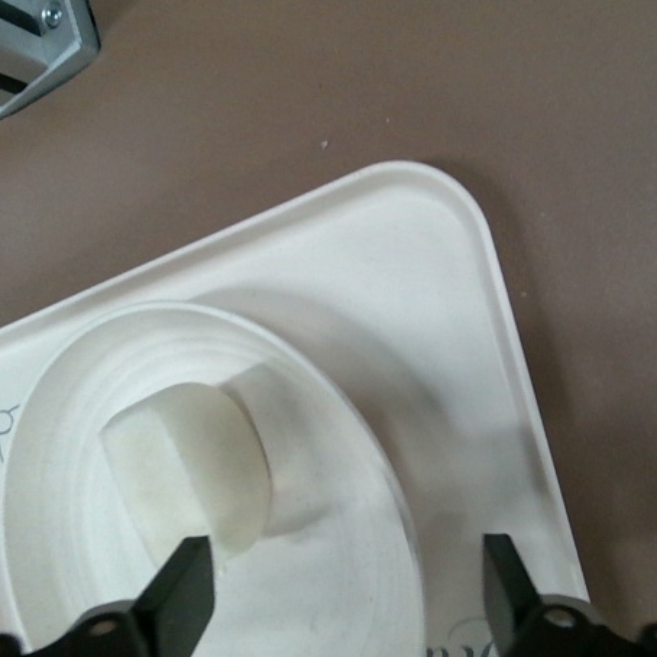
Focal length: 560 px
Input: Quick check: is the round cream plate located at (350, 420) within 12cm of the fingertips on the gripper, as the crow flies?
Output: Yes
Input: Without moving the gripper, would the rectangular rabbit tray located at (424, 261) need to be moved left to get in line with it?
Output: Yes
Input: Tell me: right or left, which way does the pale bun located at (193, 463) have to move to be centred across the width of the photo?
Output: Right
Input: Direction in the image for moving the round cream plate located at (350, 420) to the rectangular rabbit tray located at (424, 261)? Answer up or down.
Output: Up
